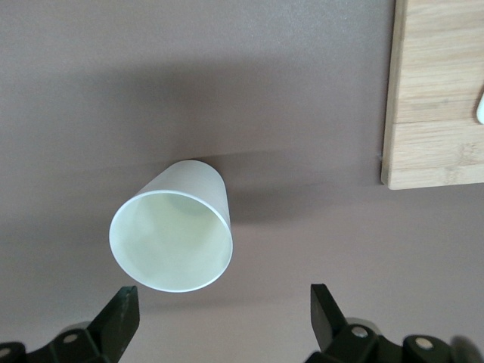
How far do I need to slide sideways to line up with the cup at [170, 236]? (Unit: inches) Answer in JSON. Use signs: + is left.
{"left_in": 1.8}
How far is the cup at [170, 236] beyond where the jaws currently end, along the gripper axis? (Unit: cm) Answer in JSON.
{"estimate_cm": 6.3}
